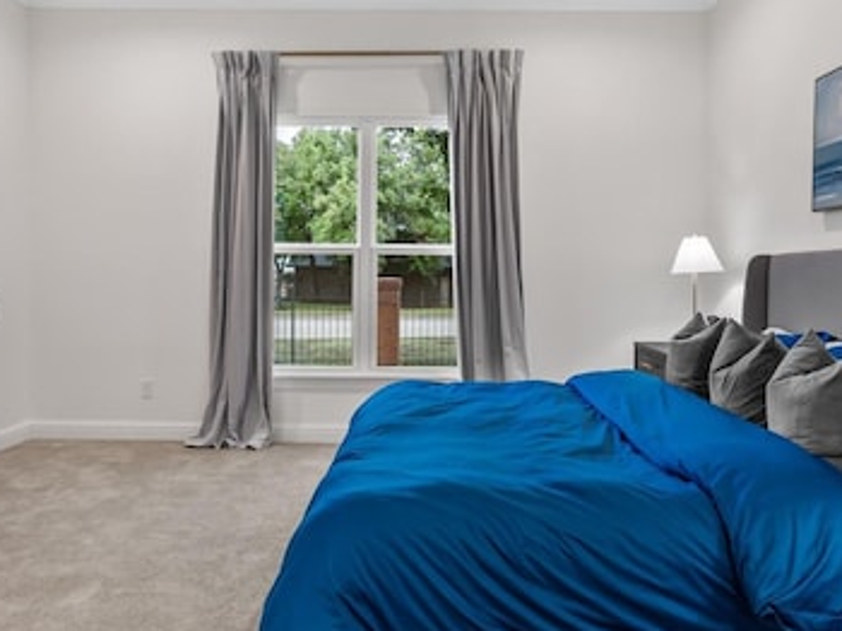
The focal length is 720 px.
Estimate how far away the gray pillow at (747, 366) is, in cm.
239.8
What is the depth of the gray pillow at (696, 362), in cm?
280.9
